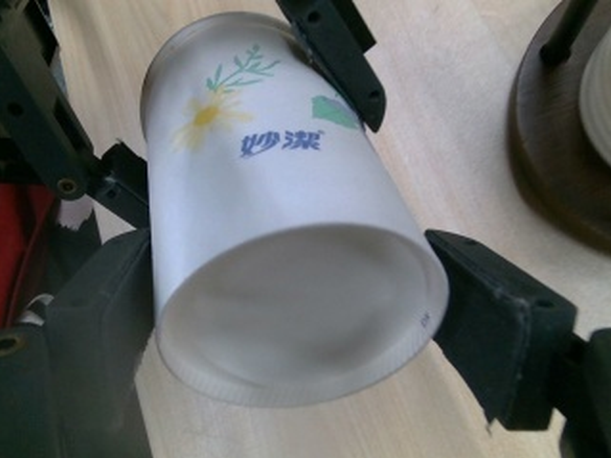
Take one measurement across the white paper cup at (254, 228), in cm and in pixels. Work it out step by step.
Actual size: about 8.8 cm
Edges: (157, 57), (347, 392)
Apparent size = sqrt((347 - 157)^2 + (392 - 57)^2) = 385 px
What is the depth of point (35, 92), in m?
0.092
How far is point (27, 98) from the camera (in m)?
0.091
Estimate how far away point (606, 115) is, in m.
0.116
